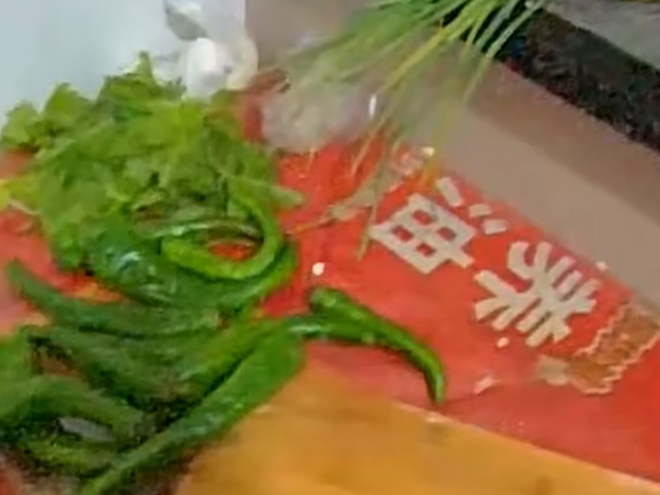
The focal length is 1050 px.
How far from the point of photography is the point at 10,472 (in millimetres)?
487

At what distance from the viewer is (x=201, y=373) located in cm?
49.6

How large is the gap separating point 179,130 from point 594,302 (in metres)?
0.250

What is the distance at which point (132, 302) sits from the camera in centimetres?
55.3

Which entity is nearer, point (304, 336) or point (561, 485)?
point (561, 485)

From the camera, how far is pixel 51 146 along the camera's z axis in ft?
1.939

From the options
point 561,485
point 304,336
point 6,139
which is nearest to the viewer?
point 561,485

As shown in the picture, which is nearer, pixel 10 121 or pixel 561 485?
pixel 561 485

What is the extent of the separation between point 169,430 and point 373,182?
8.53 inches

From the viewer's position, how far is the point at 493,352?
1.817 ft

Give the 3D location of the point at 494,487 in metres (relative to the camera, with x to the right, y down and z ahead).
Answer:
(0.074, 0.108, 0.463)

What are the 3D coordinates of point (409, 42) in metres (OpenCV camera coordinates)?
(0.040, -0.104, 0.533)

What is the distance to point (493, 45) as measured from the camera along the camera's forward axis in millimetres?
526

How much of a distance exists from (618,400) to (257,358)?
0.188m

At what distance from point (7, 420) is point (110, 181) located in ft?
0.515

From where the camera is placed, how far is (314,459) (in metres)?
0.467

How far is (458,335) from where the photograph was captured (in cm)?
55.8

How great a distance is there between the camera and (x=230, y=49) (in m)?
0.661

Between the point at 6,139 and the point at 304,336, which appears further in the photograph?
the point at 6,139

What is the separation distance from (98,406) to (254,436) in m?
0.073

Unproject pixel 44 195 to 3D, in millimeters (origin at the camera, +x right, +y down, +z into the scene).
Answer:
(-156, -28, 583)

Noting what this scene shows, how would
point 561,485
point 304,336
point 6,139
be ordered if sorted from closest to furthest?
point 561,485 → point 304,336 → point 6,139

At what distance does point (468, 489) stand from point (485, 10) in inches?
9.33
